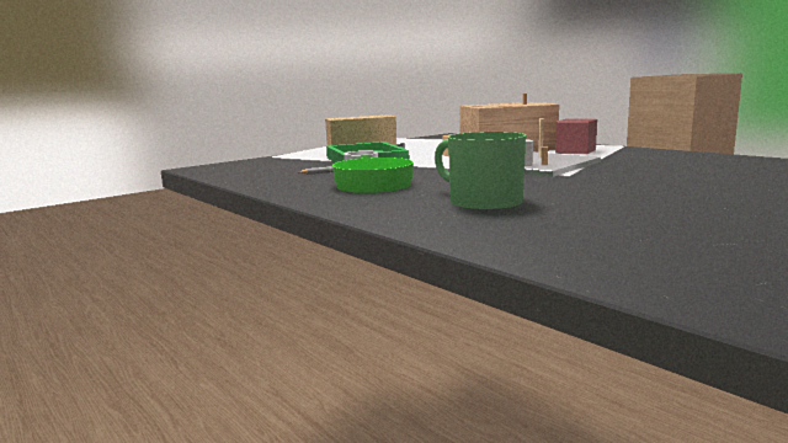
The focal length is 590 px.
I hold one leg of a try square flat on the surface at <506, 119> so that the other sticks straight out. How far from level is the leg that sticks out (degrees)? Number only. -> 0
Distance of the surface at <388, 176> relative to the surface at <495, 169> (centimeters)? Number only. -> 15.6
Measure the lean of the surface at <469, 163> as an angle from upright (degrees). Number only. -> 2
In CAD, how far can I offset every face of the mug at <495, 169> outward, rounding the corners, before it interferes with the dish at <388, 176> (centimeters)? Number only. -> 4.1
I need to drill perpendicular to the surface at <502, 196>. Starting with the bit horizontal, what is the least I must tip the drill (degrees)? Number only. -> 2
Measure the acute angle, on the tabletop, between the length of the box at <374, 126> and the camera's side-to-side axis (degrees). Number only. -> 18
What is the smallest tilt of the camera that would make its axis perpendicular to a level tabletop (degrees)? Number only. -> 76
